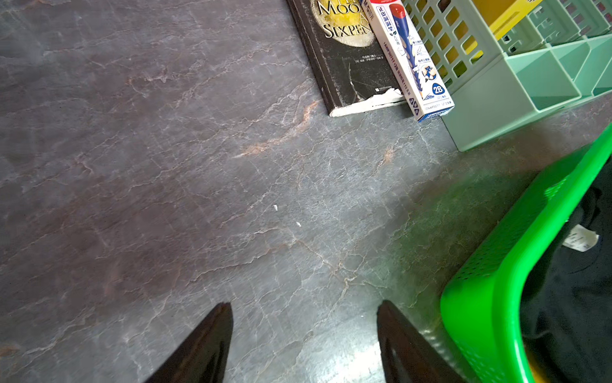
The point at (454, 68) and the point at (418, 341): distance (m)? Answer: Roughly 0.317 m
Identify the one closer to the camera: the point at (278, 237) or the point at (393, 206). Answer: The point at (278, 237)
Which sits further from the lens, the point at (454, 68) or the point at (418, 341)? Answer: The point at (454, 68)
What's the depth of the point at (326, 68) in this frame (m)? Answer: Roughly 0.264 m
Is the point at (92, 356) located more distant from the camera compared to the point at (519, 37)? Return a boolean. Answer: False
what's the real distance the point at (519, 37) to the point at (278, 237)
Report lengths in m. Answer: Roughly 0.362 m
